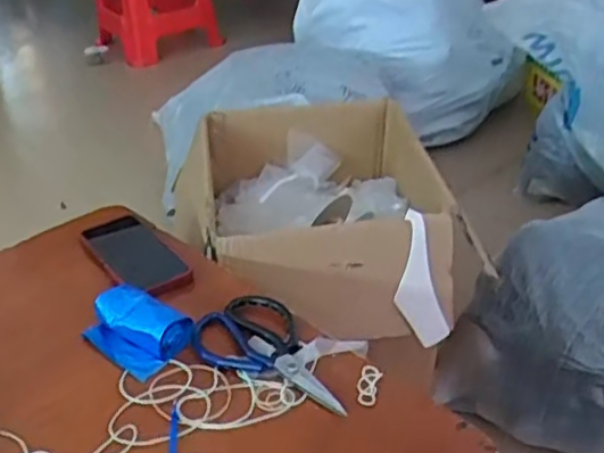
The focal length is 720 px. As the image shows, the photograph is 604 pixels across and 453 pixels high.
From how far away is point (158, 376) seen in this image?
70.1cm

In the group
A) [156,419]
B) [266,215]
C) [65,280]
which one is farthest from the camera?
[266,215]

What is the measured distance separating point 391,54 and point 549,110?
439mm

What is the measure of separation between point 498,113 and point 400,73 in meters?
0.35

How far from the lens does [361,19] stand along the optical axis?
2.01m

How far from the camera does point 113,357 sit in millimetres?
737

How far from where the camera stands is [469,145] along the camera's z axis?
2.02 meters

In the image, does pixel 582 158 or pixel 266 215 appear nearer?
pixel 266 215

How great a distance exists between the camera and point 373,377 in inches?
26.96

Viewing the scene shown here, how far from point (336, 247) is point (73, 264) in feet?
1.05

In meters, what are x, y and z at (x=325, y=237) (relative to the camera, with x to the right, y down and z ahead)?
(0.030, 0.013, 0.896)

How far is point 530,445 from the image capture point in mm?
1071

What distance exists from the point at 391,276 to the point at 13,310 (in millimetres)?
460

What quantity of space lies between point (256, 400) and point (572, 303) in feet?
1.71

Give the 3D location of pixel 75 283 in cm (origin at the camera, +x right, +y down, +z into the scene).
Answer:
(-25.6, 6.5, 80.9)

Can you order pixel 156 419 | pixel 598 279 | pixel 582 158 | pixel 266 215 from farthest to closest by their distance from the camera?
pixel 582 158, pixel 266 215, pixel 598 279, pixel 156 419

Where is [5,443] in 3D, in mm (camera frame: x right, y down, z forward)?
(-263, 192, 635)

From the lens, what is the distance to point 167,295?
82.4 cm

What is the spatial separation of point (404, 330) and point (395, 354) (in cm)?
3.6

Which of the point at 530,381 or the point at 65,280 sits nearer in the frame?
the point at 65,280

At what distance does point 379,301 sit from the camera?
94.4 centimetres

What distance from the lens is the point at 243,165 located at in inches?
51.72

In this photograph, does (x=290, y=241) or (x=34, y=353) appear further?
(x=290, y=241)
